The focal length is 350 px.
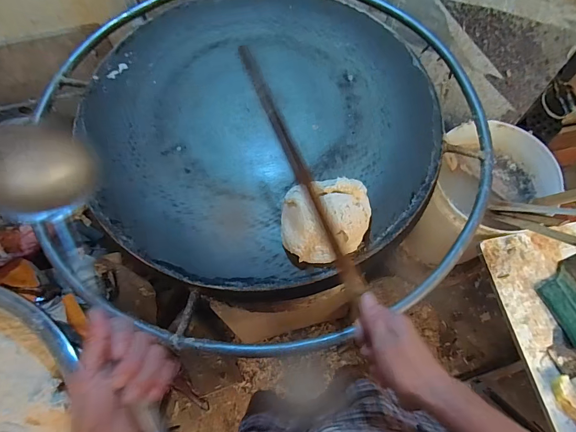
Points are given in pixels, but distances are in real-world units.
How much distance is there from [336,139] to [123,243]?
0.384 meters

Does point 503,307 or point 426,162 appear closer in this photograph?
point 426,162

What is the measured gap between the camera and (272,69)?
2.184 ft

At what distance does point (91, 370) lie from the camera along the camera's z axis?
0.962 feet

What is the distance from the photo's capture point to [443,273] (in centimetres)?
52.3

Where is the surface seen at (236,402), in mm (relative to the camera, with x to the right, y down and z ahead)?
(-182, 664, 1206)

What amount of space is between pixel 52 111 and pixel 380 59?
64.1 centimetres

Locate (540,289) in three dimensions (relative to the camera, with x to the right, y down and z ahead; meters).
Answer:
(0.491, 0.145, 0.658)

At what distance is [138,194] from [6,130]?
0.269m

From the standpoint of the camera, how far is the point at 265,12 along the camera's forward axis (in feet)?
2.425

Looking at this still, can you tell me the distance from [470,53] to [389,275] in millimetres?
663

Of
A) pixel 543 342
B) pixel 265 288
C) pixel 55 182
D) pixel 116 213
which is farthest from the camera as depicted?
pixel 543 342

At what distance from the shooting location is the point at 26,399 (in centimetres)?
53.2

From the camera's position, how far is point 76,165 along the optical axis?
35.0cm

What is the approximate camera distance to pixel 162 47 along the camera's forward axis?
27.75 inches

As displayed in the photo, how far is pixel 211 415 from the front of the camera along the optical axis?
46.68 inches

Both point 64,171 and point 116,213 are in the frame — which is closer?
point 64,171

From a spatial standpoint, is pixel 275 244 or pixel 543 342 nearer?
pixel 275 244

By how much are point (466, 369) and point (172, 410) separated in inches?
41.33

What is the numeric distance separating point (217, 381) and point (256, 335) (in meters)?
0.238

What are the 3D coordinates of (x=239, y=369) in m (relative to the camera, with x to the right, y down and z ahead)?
(-0.177, 0.562, 1.241)

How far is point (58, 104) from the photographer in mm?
701

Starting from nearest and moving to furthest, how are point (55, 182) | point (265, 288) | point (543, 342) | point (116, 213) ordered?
1. point (55, 182)
2. point (265, 288)
3. point (116, 213)
4. point (543, 342)
